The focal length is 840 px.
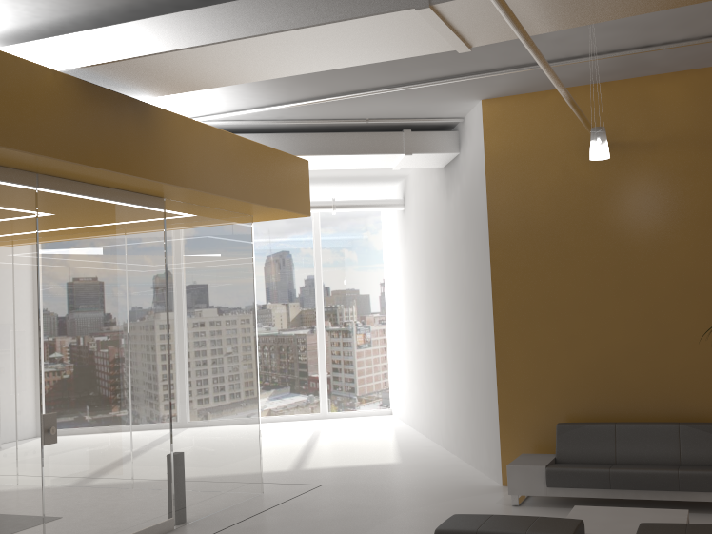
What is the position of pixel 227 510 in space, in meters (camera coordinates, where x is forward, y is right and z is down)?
(9.08, -1.38, 2.62)

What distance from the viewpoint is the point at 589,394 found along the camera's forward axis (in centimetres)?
929

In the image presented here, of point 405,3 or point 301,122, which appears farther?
point 301,122

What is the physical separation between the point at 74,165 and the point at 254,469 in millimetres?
4512

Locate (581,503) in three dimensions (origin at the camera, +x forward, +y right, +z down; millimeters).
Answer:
(8560, 2303, 2415)

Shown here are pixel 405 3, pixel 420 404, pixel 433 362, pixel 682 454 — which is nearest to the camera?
pixel 405 3

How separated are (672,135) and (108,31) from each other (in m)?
5.90

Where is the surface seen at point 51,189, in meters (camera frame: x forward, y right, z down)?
(7.12, -2.54, -0.64)

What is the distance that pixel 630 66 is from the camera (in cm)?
881

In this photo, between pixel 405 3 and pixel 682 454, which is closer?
pixel 405 3

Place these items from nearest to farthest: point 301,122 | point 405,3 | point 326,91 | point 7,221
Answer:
point 405,3 → point 7,221 → point 326,91 → point 301,122

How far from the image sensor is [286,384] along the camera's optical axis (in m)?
17.4

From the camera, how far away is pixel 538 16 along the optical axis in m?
5.91

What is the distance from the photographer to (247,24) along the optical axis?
613 cm

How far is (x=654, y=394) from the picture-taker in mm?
9023

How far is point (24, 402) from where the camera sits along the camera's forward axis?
6695 millimetres

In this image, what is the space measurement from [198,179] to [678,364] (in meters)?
5.37

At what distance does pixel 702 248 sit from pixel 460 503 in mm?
3724

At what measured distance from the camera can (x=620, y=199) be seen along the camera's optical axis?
9256mm

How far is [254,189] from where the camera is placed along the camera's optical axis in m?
9.23

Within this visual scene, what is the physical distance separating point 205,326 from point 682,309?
5.11 m

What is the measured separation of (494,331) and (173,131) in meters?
4.28

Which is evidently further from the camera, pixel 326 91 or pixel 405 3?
pixel 326 91
